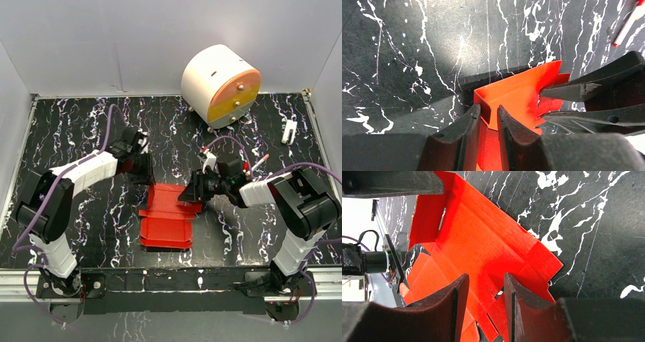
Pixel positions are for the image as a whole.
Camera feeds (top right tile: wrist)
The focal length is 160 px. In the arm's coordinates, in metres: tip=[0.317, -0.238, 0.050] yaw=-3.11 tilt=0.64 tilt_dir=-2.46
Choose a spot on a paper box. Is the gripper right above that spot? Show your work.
Paper box: pixel (517, 92)
Where the gripper would land: (488, 105)
Offset right in the image ≈ 0.058 m
Offset up in the image ≈ -0.018 m (measured in the arm's xy plane; from this camera angle, the point appears above the landing spot)
Image right, in the arm's axes = (cos(yaw), sin(yaw)) = (cos(-3.11), sin(-3.11)) = (-1.000, -0.032)
Image up, in the arm's axes = (-sin(yaw), cos(yaw)) = (0.032, -1.000)
Move = offset right × image right + offset up × image up = 0.058 × (-1.000, -0.032) + (-0.018) × (0.032, -1.000) = (-0.059, 0.016) m
Goal = tip + move = (0.317, -0.238) + (-0.059, 0.016) = (0.258, -0.222) m
Distance to move = √((-0.059)² + 0.016²) = 0.061 m
Lined up (within 0.02 m)? 0.061 ≥ 0.02, so no
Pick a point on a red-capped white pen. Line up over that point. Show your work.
Red-capped white pen: pixel (626, 27)
Where the gripper would land: (488, 105)
Offset right in the image ≈ 0.301 m
Offset up in the image ≈ 0.050 m
Image right, in the arm's axes = (cos(yaw), sin(yaw)) = (cos(-3.11), sin(-3.11)) = (-1.000, -0.032)
Image up, in the arm's axes = (-sin(yaw), cos(yaw)) = (0.032, -1.000)
Move = offset right × image right + offset up × image up = 0.301 × (-1.000, -0.032) + 0.050 × (0.032, -1.000) = (-0.299, -0.060) m
Goal = tip + move = (0.317, -0.238) + (-0.299, -0.060) = (0.018, -0.298) m
Distance to move = √((-0.299)² + (-0.060)²) = 0.305 m
Already lined up (within 0.02 m)? 0.305 ≥ 0.02, so no
